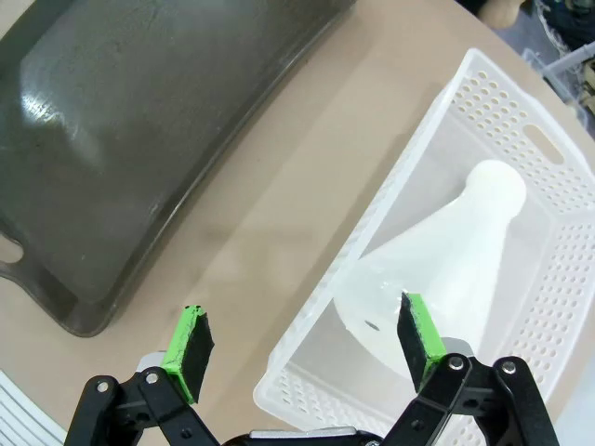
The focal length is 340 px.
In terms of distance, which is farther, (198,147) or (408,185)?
(408,185)

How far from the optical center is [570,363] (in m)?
0.28

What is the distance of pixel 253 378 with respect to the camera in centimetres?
24.2

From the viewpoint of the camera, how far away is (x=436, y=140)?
0.28 metres

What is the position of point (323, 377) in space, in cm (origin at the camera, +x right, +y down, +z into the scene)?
(1.9, 11.5, 24.7)

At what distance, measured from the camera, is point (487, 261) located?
0.20 m

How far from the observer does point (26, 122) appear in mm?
225

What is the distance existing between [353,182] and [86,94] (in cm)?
24.1

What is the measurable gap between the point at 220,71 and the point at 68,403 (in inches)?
12.38

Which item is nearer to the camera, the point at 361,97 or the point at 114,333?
the point at 114,333

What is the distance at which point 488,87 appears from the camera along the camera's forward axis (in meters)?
0.23

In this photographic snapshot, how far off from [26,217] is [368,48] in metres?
0.34

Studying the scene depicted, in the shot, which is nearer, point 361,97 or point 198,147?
point 198,147

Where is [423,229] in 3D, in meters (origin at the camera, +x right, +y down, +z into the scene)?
(0.079, -0.001, 0.203)

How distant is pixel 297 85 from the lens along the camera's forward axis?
0.26 m

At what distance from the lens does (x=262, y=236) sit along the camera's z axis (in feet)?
0.82

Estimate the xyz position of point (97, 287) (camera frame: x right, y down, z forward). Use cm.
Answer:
(-15.5, 4.4, 22.6)

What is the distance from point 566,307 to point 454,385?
242 mm

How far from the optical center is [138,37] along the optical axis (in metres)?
0.24

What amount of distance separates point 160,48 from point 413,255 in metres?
0.26

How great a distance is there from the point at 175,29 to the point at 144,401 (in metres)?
0.29
